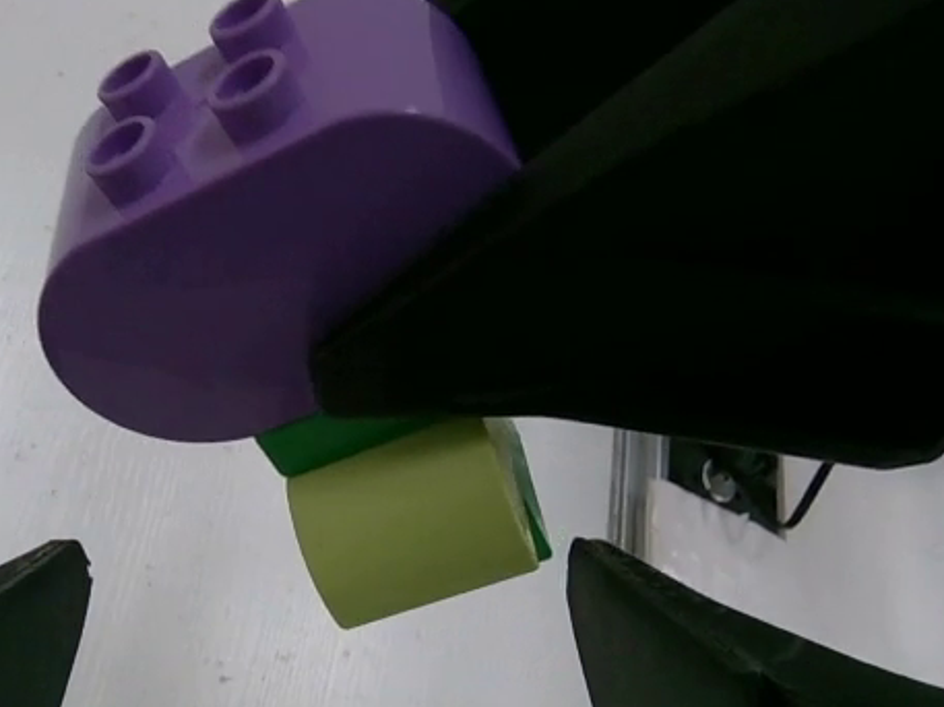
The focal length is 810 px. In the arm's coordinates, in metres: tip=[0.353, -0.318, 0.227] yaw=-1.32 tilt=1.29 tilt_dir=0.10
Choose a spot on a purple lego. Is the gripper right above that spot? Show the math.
Purple lego: pixel (253, 182)
Going straight down, the gripper lands at: (321, 556)
Gap right in the picture: about -0.039 m
Gap up in the picture: about 0.019 m
Picture right, in the arm's axes = (cos(yaw), sin(yaw)) = (cos(-1.32), sin(-1.32)) = (0.248, -0.969)
Picture up, in the arm's axes = (-sin(yaw), cos(yaw)) = (0.969, 0.248)
Move = gap right * picture right + gap up * picture up = -0.039 * (0.248, -0.969) + 0.019 * (0.969, 0.248) = (0.009, 0.043) m
Goal = tip + move = (0.353, -0.318) + (0.009, 0.043) = (0.362, -0.275) m
Length of the move = sqrt(0.009^2 + 0.043^2) = 0.044 m
Lined up (within 0.02 m)? 0.044 >= 0.02, so no
